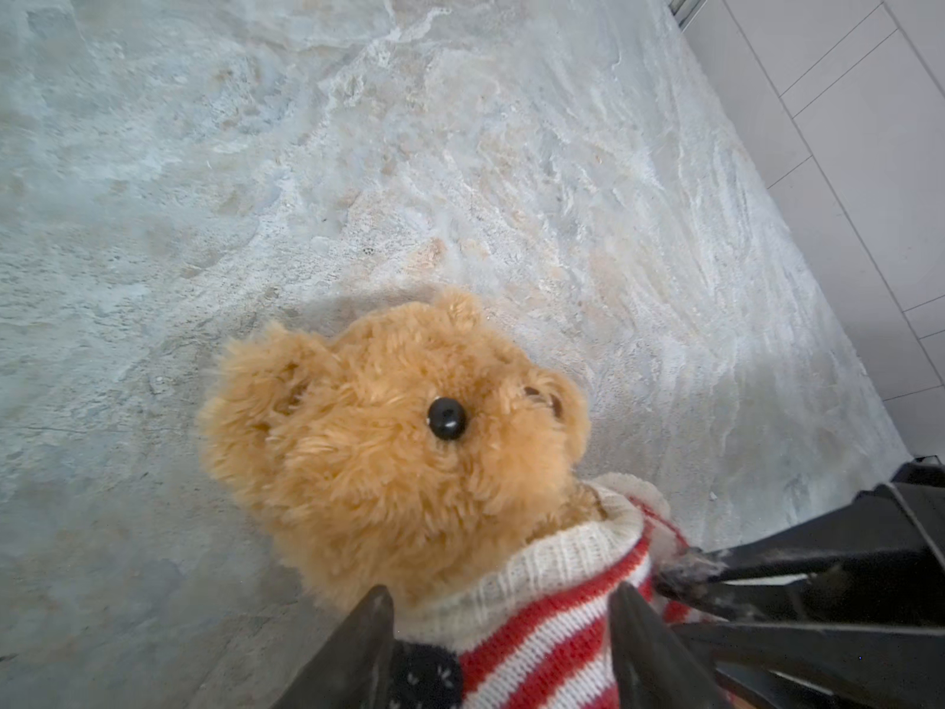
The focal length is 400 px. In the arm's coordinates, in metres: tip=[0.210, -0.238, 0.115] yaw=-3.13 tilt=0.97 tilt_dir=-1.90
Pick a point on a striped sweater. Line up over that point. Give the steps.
Striped sweater: pixel (521, 628)
Spot straight below the gripper: (428, 595)
Offset right in the image ≈ 0.029 m
Offset up in the image ≈ -0.010 m
Image right, in the arm's axes = (cos(yaw), sin(yaw)) = (cos(-3.13), sin(-3.13)) = (-1.000, -0.012)
Image up, in the arm's axes = (-sin(yaw), cos(yaw)) = (0.012, -1.000)
Move = offset right * image right + offset up * image up = 0.029 * (-1.000, -0.012) + (-0.010) * (0.012, -1.000) = (-0.029, 0.010) m
Target = tip + move = (0.210, -0.238) + (-0.029, 0.010) = (0.181, -0.228) m
Length of the move = sqrt((-0.029)^2 + 0.010^2) = 0.031 m
Lined up already (within 0.02 m)? 0.031 >= 0.02, so no
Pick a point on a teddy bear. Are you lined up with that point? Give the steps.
Teddy bear: pixel (396, 441)
Spot straight below the gripper: (428, 595)
Offset right in the image ≈ -0.016 m
Offset up in the image ≈ 0.048 m
Image right, in the arm's axes = (cos(yaw), sin(yaw)) = (cos(-3.13), sin(-3.13)) = (-1.000, -0.012)
Image up, in the arm's axes = (-sin(yaw), cos(yaw)) = (0.012, -1.000)
Move = offset right * image right + offset up * image up = -0.016 * (-1.000, -0.012) + 0.048 * (0.012, -1.000) = (0.017, -0.048) m
Target = tip + move = (0.210, -0.238) + (0.017, -0.048) = (0.227, -0.286) m
Length of the move = sqrt(0.017^2 + (-0.048)^2) = 0.051 m
Lined up (within 0.02 m)? 0.051 >= 0.02, so no
